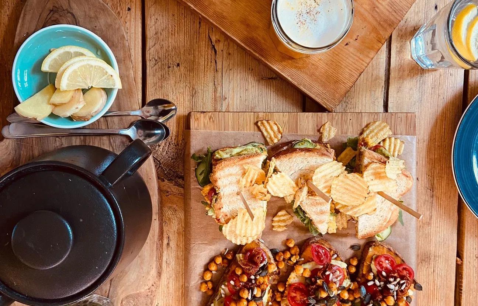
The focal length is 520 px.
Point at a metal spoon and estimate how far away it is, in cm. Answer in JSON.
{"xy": [145, 112], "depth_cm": 48.1}
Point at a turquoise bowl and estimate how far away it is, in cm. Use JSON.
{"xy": [40, 79], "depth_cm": 45.5}
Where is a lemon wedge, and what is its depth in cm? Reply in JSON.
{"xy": [90, 75], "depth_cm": 42.9}
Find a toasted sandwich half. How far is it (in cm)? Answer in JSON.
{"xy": [304, 169], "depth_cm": 48.6}
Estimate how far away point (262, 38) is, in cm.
47.6
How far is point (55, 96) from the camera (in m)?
0.431
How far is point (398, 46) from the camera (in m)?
0.514
